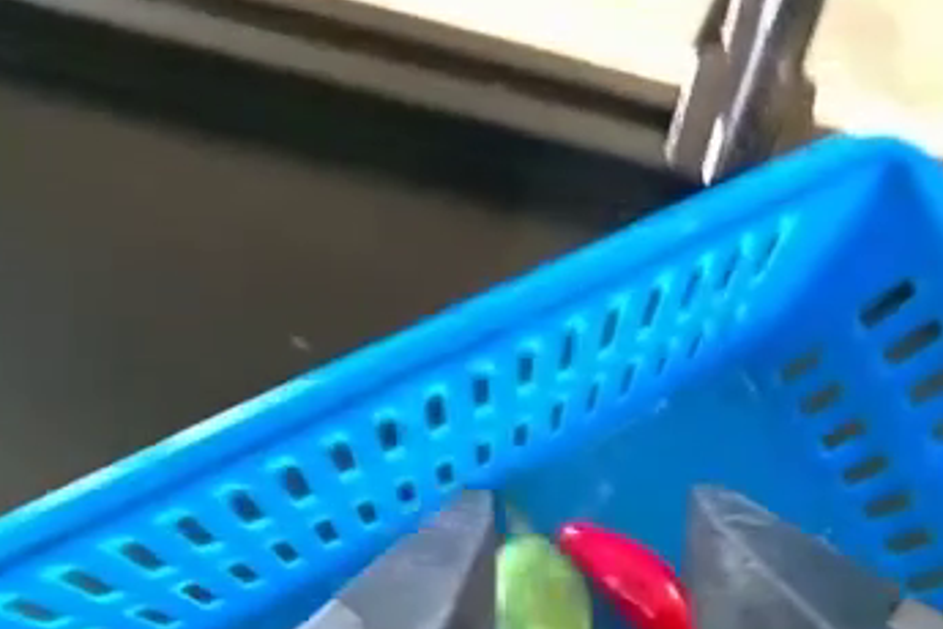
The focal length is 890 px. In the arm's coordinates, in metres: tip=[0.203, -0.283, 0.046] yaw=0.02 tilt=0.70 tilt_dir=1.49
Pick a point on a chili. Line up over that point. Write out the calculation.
Chili: pixel (635, 594)
Going straight down, the gripper lands at: (566, 563)
Error right in the picture ≈ 0.012 m
Error up in the picture ≈ -0.004 m
Picture right, in the arm's axes = (cos(yaw), sin(yaw)) = (cos(0.02), sin(0.02)) = (1.000, 0.020)
Picture up, in the arm's axes = (-sin(yaw), cos(yaw)) = (-0.020, 1.000)
Move = error right · picture right + error up · picture up = 0.012 · (1.000, 0.020) + (-0.004) · (-0.020, 1.000) = (0.012, -0.004) m
Goal = tip + move = (0.203, -0.283) + (0.012, -0.004) = (0.215, -0.287) m
Distance to move = √(0.012² + (-0.004)²) = 0.013 m
Lined up to begin with (within 0.02 m)? 0.013 < 0.02, so yes
